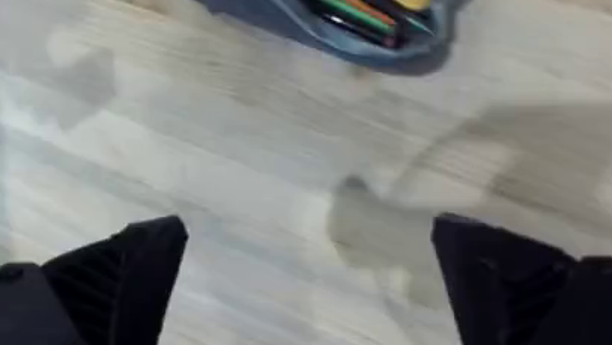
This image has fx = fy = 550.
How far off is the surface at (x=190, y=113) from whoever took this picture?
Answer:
Approx. 45.1 cm.
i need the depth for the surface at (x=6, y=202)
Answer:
Approx. 50.6 cm.
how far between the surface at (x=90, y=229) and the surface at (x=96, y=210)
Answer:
Approx. 1.9 cm.
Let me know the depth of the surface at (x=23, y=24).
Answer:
Approx. 48.9 cm.
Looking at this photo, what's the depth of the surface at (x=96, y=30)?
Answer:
Approx. 46.9 cm.
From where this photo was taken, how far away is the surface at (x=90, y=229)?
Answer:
Approx. 48.4 cm.
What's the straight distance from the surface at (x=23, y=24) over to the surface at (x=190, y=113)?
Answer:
Approx. 17.9 cm.
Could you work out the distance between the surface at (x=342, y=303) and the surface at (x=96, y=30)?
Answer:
Approx. 30.5 cm.
